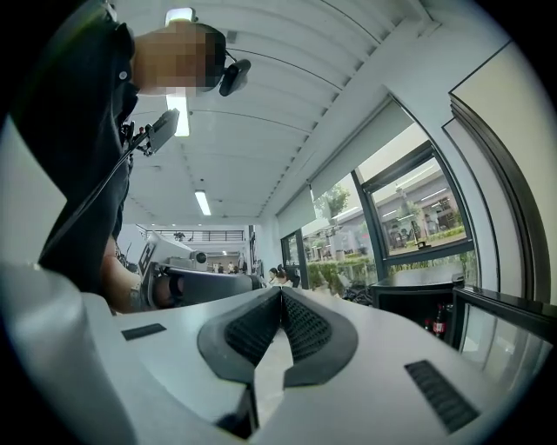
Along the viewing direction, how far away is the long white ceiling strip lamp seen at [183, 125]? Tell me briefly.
0.93 meters or so.
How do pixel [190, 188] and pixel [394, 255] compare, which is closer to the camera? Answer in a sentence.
It's pixel [394, 255].
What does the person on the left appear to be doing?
They seem to be handling or operating some equipment, though the gripper in front isn't holding anything clearly visible.
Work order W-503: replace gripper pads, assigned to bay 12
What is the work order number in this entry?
W-503
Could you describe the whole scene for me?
A wide, round-edged view looks past a pair of dark, textured gripper jaws into a bright white room. A person in dark clothing with a headset stands on the left near some equipment, and strip lights hang from the ceiling. Large dark-framed windows on the right look out on greenery and a building.
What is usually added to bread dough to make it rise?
Yeast
